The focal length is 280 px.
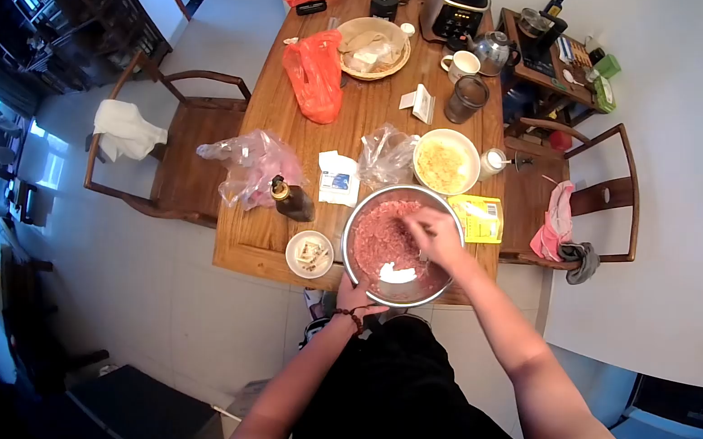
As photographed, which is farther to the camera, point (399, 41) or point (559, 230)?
point (559, 230)

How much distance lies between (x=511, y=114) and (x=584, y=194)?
76.3 cm

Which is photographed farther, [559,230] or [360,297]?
[559,230]

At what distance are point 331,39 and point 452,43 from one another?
1.274ft

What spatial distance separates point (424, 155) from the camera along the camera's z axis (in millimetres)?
676

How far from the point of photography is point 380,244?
0.674m

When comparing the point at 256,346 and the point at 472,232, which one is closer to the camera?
the point at 472,232

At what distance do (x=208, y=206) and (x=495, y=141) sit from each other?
43.36 inches

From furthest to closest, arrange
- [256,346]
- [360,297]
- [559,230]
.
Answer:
1. [256,346]
2. [559,230]
3. [360,297]

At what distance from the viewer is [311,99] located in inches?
26.36

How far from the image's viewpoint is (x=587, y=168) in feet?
3.528

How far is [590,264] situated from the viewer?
76.3 cm

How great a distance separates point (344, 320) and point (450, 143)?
0.527 metres

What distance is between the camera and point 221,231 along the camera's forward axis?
705mm

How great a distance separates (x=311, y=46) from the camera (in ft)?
2.111

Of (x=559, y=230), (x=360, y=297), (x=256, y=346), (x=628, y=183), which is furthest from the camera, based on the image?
(x=256, y=346)

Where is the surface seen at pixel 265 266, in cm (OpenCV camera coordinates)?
(-22.8, 12.6, 70.7)

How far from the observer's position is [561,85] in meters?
0.895

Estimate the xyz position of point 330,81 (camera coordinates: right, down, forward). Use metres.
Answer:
(-0.062, -0.364, 0.672)

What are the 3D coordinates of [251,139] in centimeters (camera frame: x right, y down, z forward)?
(-21.4, -16.5, 54.7)

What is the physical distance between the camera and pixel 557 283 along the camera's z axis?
1.258 m

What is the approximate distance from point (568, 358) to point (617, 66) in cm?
157.1

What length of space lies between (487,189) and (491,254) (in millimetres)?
185
